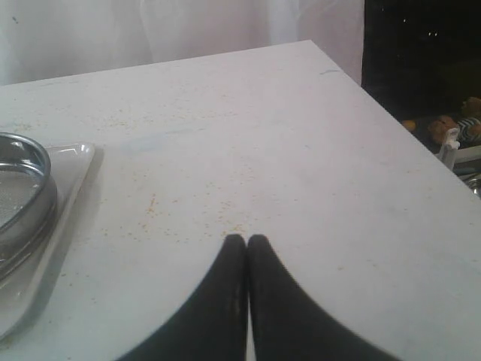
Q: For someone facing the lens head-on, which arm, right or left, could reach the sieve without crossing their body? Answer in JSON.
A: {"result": "right"}
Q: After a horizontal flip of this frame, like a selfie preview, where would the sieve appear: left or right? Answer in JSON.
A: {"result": "right"}
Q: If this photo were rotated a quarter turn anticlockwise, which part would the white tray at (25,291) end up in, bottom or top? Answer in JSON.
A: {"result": "bottom"}
